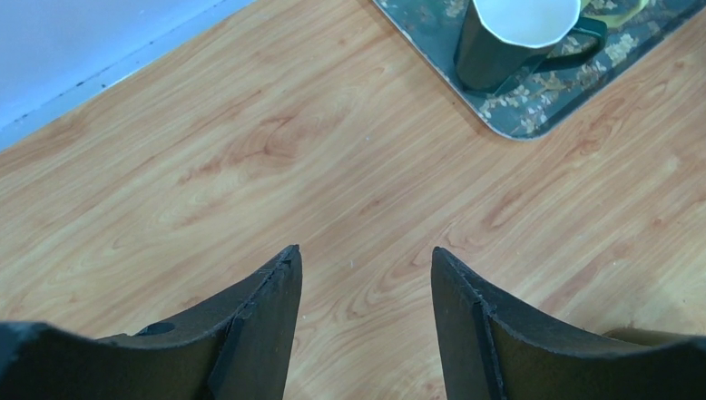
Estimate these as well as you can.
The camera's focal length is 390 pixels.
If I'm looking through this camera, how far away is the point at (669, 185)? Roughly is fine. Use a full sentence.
The distance between the lens and the point at (669, 185) is 0.38 metres.

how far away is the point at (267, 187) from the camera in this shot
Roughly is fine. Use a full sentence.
Relative to the camera, the point at (267, 187) sits at a depth of 0.38 metres.

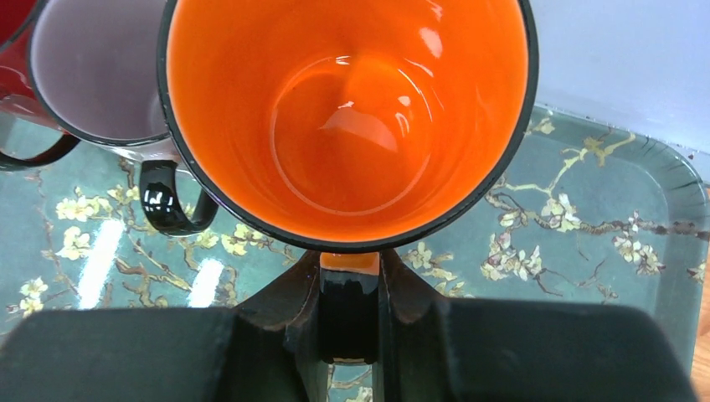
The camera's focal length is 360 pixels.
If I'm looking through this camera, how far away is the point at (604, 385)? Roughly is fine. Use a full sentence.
The distance between the lens and the point at (604, 385) is 0.03 metres.

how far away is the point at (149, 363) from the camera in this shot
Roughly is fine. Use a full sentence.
Relative to the camera, the point at (149, 363) sits at a depth of 0.03 metres.

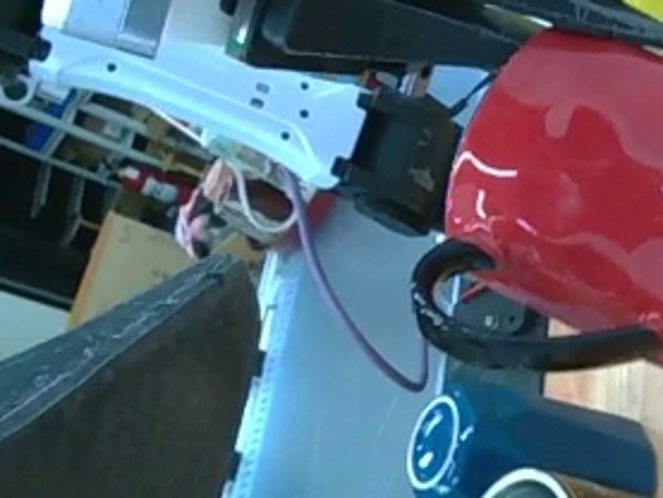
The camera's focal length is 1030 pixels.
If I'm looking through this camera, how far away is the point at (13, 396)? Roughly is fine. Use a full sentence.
The distance between the lens and the point at (13, 396) is 0.10 metres.

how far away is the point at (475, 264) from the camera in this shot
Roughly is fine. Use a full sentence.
Relative to the camera, the point at (475, 264) sits at a depth of 0.29 metres.

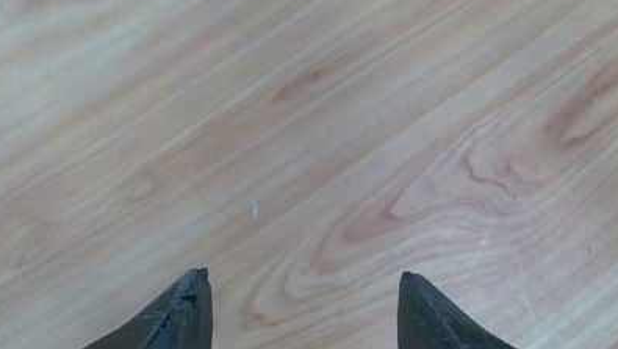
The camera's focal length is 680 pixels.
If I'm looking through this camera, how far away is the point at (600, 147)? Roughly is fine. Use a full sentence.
The distance between the lens and the point at (600, 147) is 0.30 metres.

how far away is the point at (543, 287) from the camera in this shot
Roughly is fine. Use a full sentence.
Relative to the camera, the point at (543, 287) sits at a depth of 0.29 metres.

